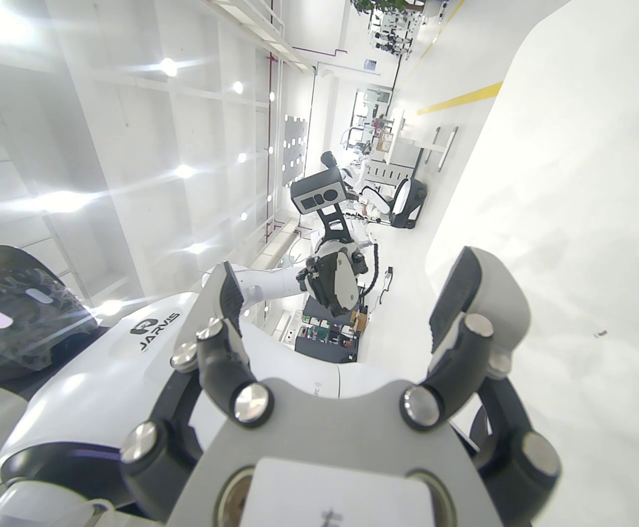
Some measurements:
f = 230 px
**Question:** Measure how far pixel 107,405 and pixel 134,126 are from each other. (in centimeters)
**Answer:** 477

**Question:** Which object lies further away from the lens, pixel 535,76 or pixel 134,126?
**Answer:** pixel 134,126

**Question:** hey which is further back, pixel 228,73 or pixel 432,128
**Answer:** pixel 228,73

**Question:** Quick one: depth of pixel 230,123 (centimeters)?
**Answer:** 523

